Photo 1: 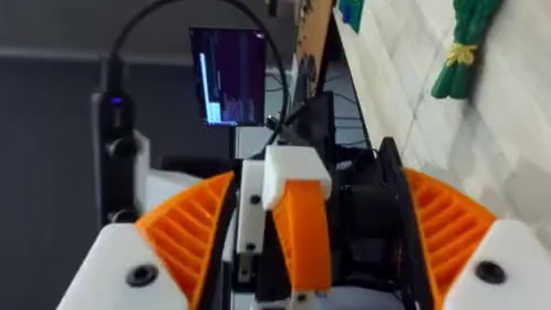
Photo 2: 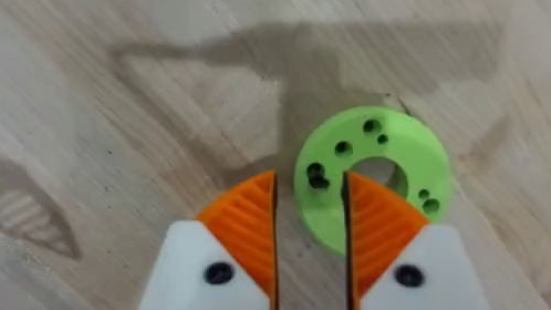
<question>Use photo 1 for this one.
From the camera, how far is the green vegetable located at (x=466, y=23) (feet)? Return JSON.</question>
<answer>{"result_ft": 1.0}</answer>
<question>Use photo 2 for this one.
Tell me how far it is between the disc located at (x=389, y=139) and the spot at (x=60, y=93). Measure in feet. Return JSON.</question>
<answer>{"result_ft": 0.6}</answer>
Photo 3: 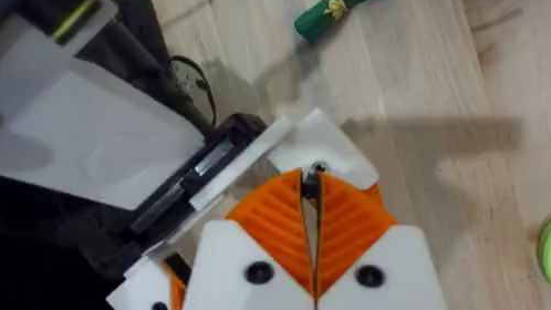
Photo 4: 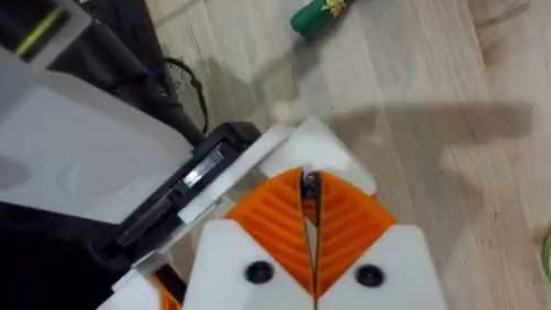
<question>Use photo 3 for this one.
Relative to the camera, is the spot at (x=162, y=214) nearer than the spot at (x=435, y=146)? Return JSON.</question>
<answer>{"result": true}</answer>
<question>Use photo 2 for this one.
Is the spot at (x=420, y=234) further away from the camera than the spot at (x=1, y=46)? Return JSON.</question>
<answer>{"result": false}</answer>
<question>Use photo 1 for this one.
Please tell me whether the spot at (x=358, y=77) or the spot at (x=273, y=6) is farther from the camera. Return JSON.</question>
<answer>{"result": "spot at (x=273, y=6)"}</answer>
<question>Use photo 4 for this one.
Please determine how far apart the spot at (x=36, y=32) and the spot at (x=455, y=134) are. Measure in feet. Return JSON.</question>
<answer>{"result_ft": 1.1}</answer>
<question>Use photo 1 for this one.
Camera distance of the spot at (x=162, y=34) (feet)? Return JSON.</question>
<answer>{"result_ft": 12.1}</answer>
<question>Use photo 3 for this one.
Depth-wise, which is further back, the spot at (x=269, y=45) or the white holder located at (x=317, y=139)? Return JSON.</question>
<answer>{"result": "spot at (x=269, y=45)"}</answer>
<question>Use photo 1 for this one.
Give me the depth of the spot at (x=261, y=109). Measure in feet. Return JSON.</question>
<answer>{"result_ft": 7.6}</answer>
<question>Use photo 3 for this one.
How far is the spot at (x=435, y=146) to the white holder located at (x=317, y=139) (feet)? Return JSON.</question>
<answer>{"result_ft": 0.7}</answer>
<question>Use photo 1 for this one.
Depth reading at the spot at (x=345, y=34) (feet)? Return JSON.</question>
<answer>{"result_ft": 2.5}</answer>
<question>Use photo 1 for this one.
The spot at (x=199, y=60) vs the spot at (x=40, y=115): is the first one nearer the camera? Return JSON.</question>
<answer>{"result": true}</answer>
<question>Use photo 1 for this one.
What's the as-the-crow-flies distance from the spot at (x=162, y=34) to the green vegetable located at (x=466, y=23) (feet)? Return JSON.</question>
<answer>{"result_ft": 12.1}</answer>
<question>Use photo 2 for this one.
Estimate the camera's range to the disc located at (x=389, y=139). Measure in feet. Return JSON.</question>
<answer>{"result_ft": 0.7}</answer>
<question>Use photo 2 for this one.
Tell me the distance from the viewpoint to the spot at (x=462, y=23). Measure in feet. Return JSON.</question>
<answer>{"result_ft": 0.7}</answer>
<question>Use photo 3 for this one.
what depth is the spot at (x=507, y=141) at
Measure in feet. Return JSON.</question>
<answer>{"result_ft": 1.2}</answer>
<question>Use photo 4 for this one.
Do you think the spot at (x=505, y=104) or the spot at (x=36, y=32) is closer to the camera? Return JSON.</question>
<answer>{"result": "spot at (x=36, y=32)"}</answer>
